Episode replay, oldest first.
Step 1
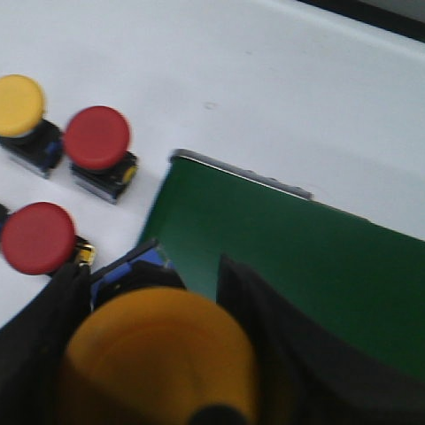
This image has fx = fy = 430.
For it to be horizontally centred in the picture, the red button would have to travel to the right.
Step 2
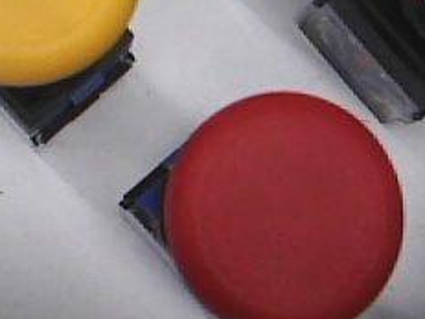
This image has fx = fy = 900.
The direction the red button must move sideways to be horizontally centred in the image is left.
